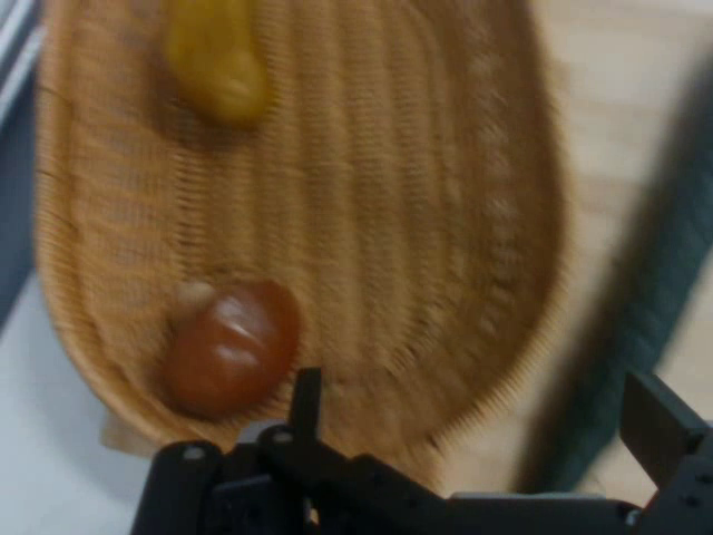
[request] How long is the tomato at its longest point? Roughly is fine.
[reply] roughly 83 millimetres
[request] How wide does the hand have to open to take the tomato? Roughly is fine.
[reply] roughly 59 millimetres
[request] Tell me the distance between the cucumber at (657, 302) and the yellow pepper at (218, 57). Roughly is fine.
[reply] roughly 273 millimetres
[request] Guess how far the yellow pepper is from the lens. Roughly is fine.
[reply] roughly 371 millimetres
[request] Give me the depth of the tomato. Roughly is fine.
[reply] roughly 341 millimetres
